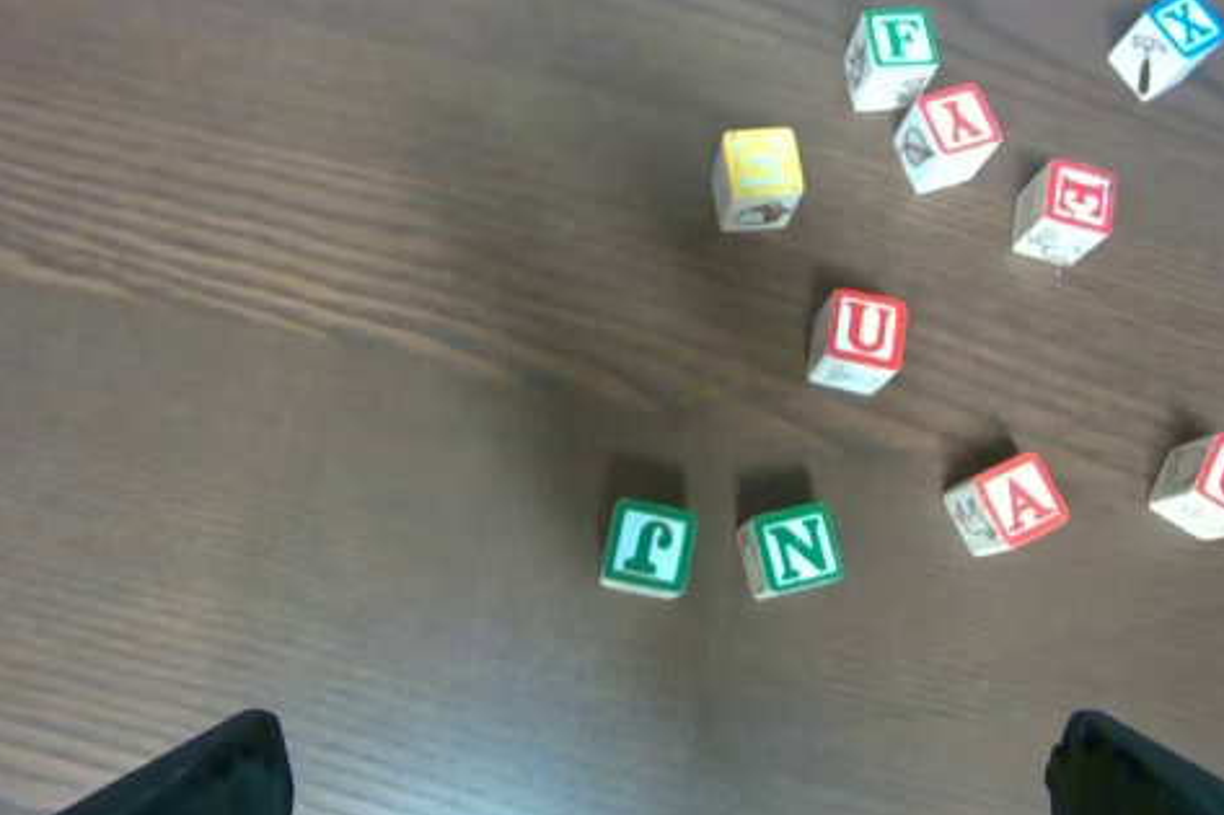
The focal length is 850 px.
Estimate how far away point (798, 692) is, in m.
0.33
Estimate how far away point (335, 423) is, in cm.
33.5
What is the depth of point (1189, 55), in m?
0.38
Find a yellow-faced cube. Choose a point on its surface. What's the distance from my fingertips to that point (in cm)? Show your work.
Where the fingertips would meet: at (652, 763), depth ≈ 9.5 cm
Yellow-faced cube: at (756, 179), depth ≈ 34.7 cm
Ahead = object depth − fingertip depth = 34.7 − 9.5 = 25.2 cm
Right of the fingertips ≈ 4.0 cm
Down from the fingertips ≈ -15.2 cm
Total distance = √(ahead² + right² + down²) = √(25.2² + 4.0² + (-15.2)²) = 29.7 cm
